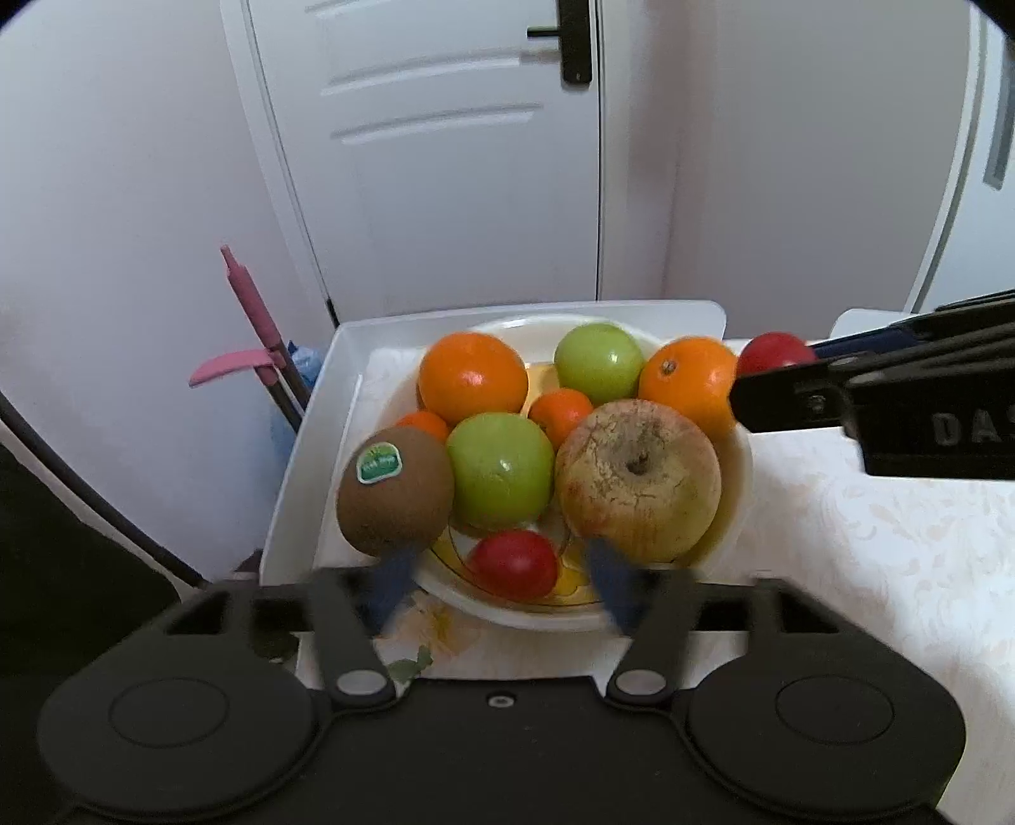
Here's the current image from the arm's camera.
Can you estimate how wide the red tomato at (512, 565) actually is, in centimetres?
3.8
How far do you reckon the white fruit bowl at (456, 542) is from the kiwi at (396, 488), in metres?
0.065
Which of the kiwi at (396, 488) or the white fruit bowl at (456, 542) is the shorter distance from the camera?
kiwi
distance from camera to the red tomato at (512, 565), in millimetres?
186
